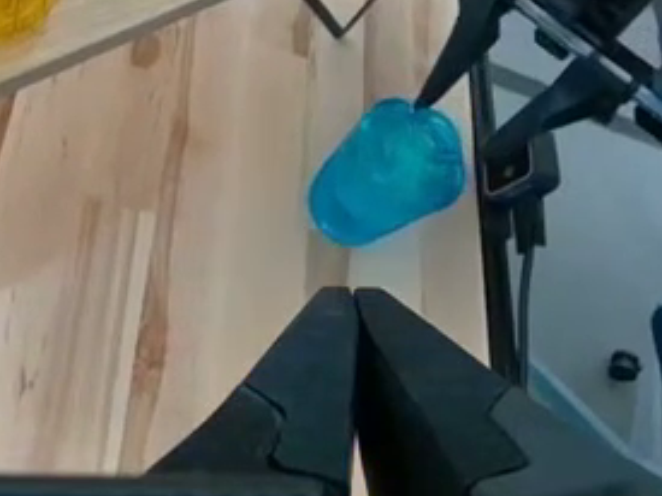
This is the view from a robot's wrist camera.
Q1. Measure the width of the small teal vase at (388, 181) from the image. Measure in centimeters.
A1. 6.5 centimeters.

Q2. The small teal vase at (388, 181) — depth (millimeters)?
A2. 435 millimeters.

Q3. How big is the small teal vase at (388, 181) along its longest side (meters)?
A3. 0.101 meters.

